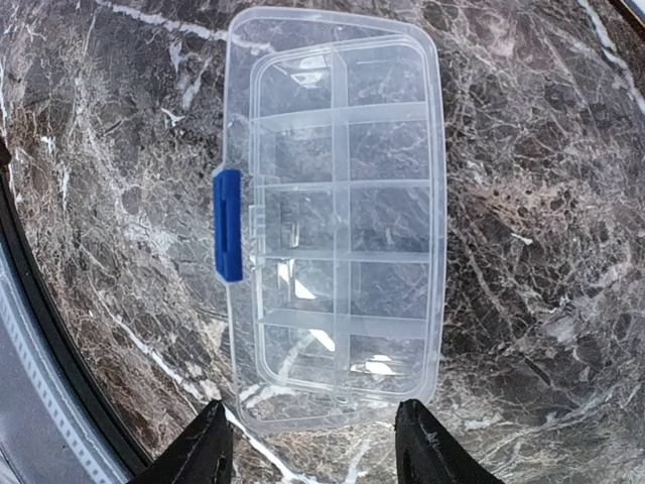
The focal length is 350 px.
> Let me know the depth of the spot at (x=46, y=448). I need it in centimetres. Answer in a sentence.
That's 25.8cm.
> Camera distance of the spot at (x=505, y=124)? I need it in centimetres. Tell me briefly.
About 10.7cm.
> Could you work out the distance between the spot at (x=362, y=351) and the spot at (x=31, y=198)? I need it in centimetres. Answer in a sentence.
It comes to 27.6cm.
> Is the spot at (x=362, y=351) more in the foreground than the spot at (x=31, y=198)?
Yep.
